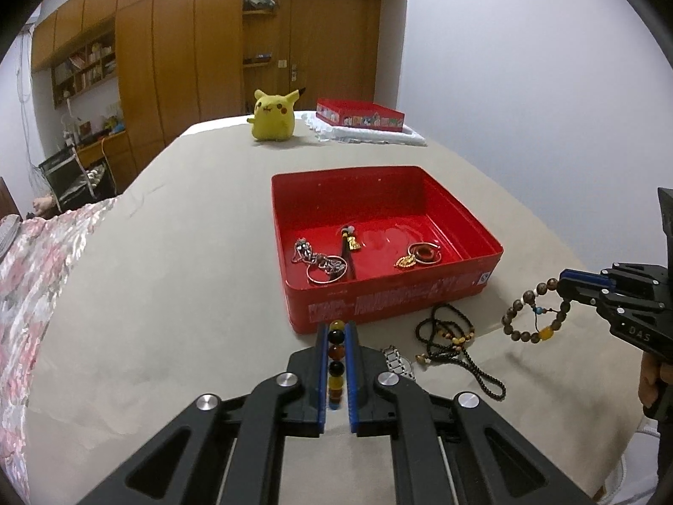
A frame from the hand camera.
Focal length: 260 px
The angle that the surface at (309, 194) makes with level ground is 82 deg.
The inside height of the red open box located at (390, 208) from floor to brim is 64 mm.
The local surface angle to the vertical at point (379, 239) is 89 deg.
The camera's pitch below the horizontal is 41 deg.
